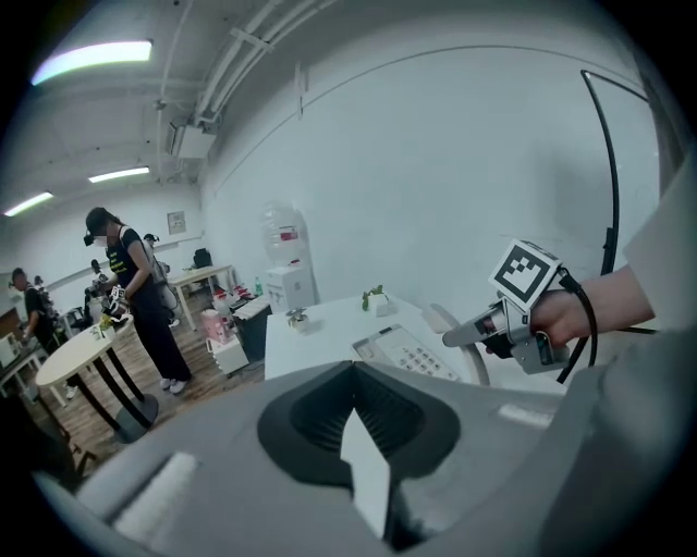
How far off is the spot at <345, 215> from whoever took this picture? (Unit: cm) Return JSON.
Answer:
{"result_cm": 103.0}
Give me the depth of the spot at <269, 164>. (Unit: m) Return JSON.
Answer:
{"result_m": 1.314}
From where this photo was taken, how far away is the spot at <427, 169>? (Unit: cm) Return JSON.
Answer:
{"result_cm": 67.9}
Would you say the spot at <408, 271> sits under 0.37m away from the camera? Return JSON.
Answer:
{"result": false}
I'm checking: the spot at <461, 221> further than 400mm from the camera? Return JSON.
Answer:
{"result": true}
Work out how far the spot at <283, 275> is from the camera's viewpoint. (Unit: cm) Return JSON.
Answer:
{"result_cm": 114.3}
